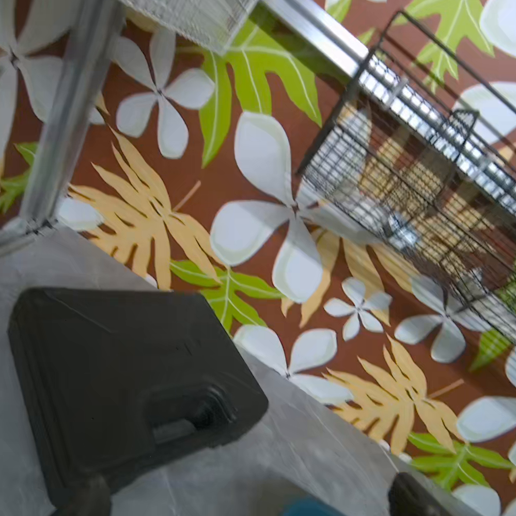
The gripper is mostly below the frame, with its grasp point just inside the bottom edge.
The axial distance from the jaws to the large black moulded case at (120,379) is 7 inches.
Relative to the end effector, the large black moulded case at (120,379) falls on the left.
